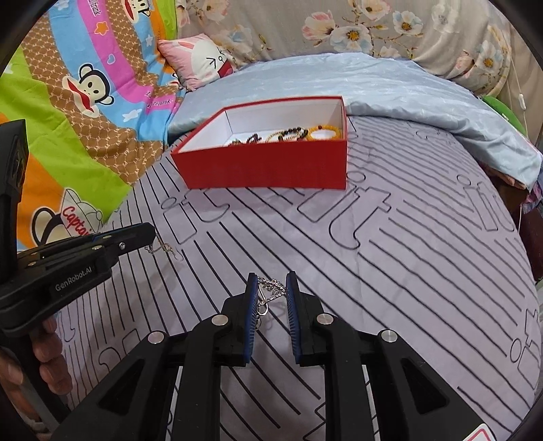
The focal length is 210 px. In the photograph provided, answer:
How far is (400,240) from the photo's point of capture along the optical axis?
179 millimetres

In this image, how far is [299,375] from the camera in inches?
4.99

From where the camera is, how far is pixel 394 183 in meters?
0.23

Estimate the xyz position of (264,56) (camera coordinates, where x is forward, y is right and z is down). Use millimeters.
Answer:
(877, -47, -953)

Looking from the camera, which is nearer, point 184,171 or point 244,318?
point 244,318

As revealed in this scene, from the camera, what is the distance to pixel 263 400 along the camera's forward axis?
0.381 ft

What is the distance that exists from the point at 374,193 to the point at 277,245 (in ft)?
0.42

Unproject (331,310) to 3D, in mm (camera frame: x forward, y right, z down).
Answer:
(156, 47, 66)

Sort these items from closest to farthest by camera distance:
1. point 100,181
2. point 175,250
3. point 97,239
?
point 97,239 → point 175,250 → point 100,181

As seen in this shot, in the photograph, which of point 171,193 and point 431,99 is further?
point 431,99

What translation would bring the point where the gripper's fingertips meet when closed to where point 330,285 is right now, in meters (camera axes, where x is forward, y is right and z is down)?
(0.041, 0.048, 0.012)

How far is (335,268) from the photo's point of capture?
0.18 m

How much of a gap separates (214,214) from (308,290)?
0.482ft

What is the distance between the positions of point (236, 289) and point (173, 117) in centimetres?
56.2

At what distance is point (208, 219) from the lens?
0.817 feet

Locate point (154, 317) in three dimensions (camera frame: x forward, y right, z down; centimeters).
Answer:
(17.6, -12.0, 9.1)

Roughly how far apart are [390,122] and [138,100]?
71.4cm

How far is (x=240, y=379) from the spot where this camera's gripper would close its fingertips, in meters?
0.08

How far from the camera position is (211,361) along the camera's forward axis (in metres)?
0.05

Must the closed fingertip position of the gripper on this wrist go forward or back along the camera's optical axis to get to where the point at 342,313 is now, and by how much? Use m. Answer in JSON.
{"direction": "forward", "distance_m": 0.023}

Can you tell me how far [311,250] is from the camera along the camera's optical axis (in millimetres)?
196

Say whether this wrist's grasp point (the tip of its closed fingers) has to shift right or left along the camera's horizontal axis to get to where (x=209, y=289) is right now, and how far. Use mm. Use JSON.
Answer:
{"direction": "left", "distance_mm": 61}

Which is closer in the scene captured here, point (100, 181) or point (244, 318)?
point (244, 318)

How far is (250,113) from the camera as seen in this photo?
362 mm

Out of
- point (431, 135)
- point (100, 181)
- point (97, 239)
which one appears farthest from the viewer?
point (100, 181)

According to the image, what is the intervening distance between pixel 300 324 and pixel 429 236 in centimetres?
18.0

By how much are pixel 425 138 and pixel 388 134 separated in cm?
7.9
